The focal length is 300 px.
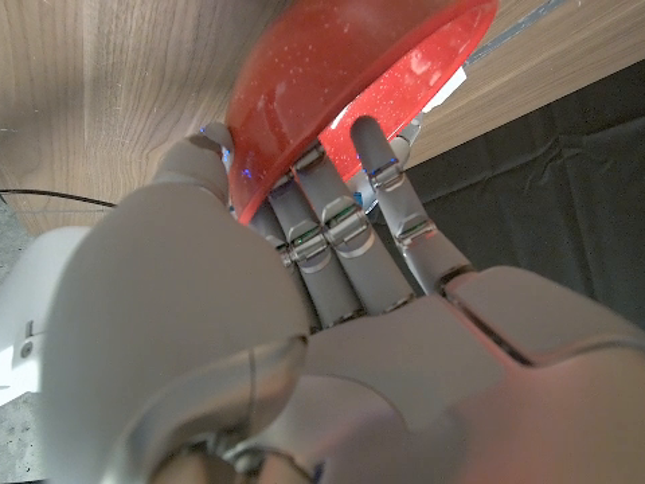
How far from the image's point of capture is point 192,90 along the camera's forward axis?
30.8 cm

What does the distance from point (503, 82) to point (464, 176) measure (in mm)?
219

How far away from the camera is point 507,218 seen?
0.562 m

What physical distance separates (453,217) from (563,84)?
0.259 m

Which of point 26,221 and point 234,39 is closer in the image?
point 234,39

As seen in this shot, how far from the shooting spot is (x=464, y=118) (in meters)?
0.505

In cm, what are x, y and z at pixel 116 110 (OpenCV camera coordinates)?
(-22.1, -12.8, 31.2)

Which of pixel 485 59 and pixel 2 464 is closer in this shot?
pixel 485 59

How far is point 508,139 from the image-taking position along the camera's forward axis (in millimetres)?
551

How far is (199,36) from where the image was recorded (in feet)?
0.810

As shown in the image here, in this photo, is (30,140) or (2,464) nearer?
(30,140)

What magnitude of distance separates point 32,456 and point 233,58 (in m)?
0.872

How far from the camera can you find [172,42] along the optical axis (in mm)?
246

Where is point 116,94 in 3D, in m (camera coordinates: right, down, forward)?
(-0.204, -0.133, 0.289)

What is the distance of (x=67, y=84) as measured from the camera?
26.4 centimetres

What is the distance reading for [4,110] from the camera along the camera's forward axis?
0.278 meters

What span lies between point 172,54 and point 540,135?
0.553 metres

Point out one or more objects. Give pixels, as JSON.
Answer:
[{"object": "bowl", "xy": [350, 74]}]
